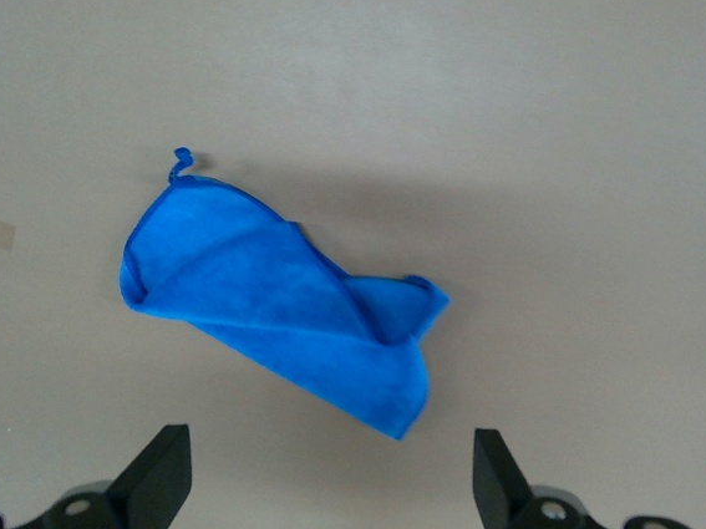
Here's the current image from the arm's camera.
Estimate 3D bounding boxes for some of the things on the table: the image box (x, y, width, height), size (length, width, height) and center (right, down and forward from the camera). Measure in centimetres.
- blue cloth: [120, 148, 328, 291]; [28.2, 13.9, 1.7]; [-5.0, 3.4, 41.0] cm

